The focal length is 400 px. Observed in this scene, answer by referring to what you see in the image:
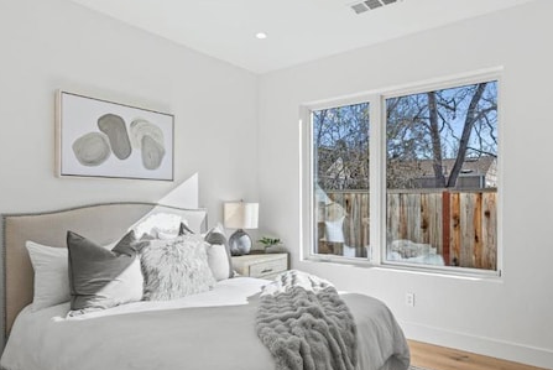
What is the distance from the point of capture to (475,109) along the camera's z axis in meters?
3.27

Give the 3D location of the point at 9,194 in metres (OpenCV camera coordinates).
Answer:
(-1.71, 0.07, 2.81)

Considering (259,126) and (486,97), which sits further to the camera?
(259,126)

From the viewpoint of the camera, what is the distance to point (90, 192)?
3.20 m

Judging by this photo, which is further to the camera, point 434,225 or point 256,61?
point 256,61

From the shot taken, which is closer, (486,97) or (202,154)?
(486,97)

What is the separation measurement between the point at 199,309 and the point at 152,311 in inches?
10.6

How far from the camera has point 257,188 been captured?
4621 millimetres

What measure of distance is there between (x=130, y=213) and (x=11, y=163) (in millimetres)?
840

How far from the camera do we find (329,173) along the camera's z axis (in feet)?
13.9

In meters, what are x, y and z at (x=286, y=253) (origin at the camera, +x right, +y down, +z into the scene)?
(0.12, 0.73, 4.29)

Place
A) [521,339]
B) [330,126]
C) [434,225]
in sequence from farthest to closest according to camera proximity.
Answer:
1. [330,126]
2. [434,225]
3. [521,339]

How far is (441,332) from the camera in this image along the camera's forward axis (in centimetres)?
323

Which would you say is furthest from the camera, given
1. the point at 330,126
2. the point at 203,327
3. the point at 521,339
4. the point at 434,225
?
the point at 330,126

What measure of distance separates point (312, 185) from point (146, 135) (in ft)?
5.71

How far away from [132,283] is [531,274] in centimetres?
278

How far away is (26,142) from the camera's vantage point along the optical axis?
9.54 ft

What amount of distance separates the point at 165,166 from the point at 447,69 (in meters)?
2.54

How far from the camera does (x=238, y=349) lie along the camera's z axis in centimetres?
178

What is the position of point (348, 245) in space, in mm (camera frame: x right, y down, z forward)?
(744, 624, 4083)

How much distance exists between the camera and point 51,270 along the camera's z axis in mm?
2645

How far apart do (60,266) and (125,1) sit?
6.28 ft

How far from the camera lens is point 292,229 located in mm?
4334
